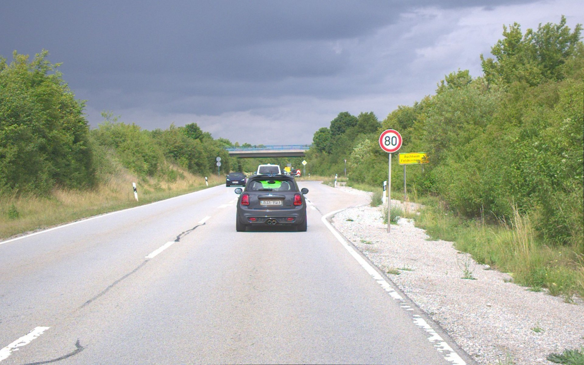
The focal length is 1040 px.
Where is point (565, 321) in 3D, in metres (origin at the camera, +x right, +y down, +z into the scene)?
(3.01, 1.56, 11.40)

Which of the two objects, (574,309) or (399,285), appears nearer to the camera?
(574,309)

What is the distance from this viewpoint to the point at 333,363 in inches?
321

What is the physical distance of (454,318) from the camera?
10980 mm

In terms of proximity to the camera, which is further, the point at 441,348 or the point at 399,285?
the point at 399,285

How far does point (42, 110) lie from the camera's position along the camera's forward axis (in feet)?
151

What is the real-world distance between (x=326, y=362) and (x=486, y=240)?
15.2 meters

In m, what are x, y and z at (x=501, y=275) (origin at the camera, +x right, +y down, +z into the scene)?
(3.61, 1.64, 17.80)

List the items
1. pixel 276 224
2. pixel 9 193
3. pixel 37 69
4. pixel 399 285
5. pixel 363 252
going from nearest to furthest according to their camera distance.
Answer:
pixel 399 285 → pixel 363 252 → pixel 276 224 → pixel 9 193 → pixel 37 69

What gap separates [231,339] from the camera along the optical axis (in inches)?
374

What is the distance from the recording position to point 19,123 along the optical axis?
41.4m

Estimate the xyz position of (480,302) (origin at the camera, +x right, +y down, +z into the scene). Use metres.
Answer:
(2.29, 1.48, 12.54)

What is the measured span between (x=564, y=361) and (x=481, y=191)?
19311mm

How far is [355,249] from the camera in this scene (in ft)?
65.2

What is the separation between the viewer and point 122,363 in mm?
8272

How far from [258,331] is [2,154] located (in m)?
31.6

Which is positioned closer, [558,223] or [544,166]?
[558,223]

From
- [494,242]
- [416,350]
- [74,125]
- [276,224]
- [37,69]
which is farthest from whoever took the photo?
[74,125]

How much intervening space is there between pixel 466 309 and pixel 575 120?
1351 cm

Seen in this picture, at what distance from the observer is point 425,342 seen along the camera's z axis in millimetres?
9130

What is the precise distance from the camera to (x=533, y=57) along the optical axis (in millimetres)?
49343

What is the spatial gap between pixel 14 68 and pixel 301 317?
36395 millimetres

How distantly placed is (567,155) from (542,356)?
14.9 metres
